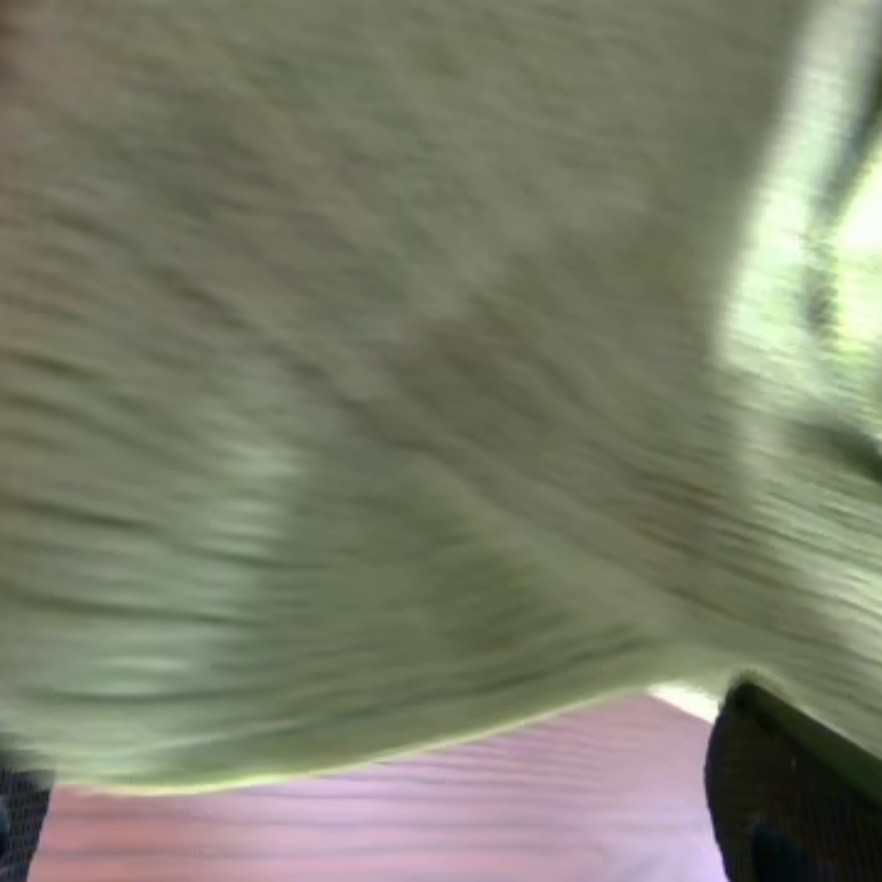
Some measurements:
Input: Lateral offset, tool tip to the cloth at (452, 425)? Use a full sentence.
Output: Taken left-right from the claw, the cloth at (452, 425) is located 1.2 cm to the right.
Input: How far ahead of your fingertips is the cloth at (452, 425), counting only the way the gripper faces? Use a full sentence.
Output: The forward offset of the cloth at (452, 425) from the gripper's fingertips along the gripper's axis is 3.7 cm.
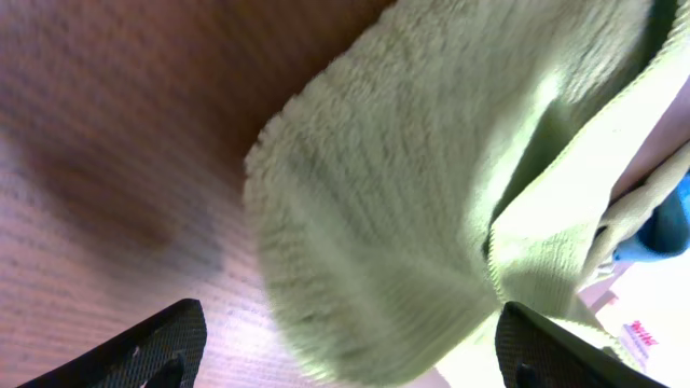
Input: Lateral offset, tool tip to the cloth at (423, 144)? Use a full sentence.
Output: Taken left-right from the claw, the cloth at (423, 144) is located 2.6 cm to the right.
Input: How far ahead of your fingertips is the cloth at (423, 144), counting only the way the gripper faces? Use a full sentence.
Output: The forward offset of the cloth at (423, 144) from the gripper's fingertips along the gripper's axis is 4.0 cm.
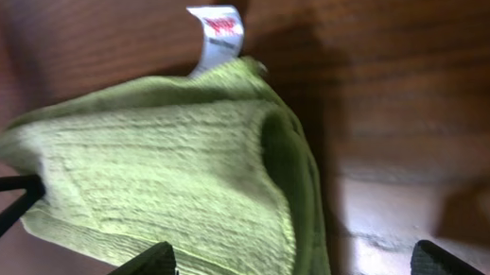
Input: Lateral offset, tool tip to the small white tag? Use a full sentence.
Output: Taken left-right from the claw, the small white tag is located 3.0 cm to the left.
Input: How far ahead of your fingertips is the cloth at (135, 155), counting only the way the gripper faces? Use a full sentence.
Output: The forward offset of the cloth from the gripper's fingertips along the gripper's axis is 6.0 cm.
